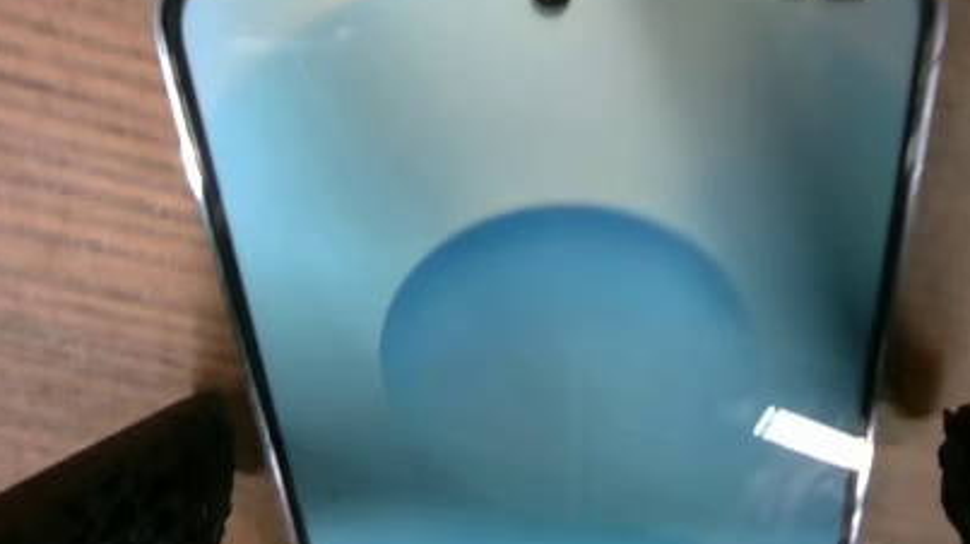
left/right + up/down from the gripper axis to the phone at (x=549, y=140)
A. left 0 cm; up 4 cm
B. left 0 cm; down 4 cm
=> A.
